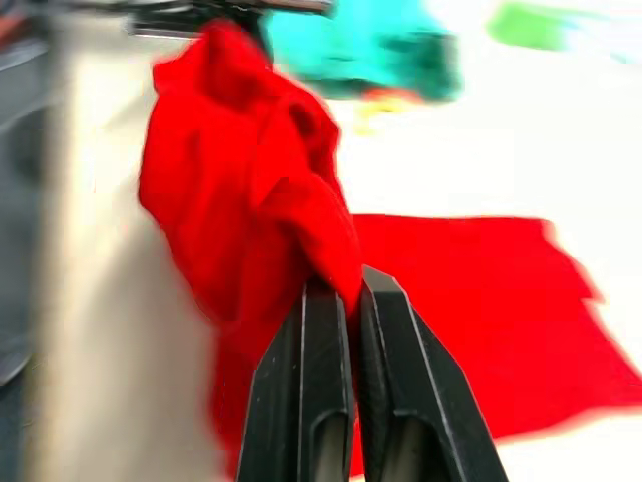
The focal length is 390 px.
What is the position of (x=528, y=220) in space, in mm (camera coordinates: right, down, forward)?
(170, -15, 324)

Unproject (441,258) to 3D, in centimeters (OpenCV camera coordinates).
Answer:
(8.2, 1.4, 27.1)

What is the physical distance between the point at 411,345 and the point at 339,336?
0.47 inches

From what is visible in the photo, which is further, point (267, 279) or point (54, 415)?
point (54, 415)

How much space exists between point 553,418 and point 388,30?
404 millimetres

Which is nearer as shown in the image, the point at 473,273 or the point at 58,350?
the point at 58,350

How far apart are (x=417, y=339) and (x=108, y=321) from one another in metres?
0.19

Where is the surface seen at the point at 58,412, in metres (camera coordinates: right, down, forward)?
(-0.118, 0.077, 0.173)

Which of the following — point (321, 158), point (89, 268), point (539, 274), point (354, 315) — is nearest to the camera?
point (354, 315)

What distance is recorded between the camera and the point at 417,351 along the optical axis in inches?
2.53

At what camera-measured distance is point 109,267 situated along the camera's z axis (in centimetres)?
21.8

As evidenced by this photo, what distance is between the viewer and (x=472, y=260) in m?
0.28

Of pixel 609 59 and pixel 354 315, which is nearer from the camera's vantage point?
pixel 354 315

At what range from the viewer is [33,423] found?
0.17 meters

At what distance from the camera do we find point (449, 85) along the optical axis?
0.42 m

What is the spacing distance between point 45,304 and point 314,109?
16.9cm

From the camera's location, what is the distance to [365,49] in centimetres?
40.7

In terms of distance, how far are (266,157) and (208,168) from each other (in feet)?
0.11

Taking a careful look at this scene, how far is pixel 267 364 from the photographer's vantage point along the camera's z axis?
63 millimetres

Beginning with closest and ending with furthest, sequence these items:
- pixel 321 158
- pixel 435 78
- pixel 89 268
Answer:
pixel 321 158 < pixel 89 268 < pixel 435 78

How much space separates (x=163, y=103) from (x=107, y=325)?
0.12 meters

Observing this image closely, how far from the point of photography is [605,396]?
0.23 m

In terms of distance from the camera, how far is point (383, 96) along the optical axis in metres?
0.41
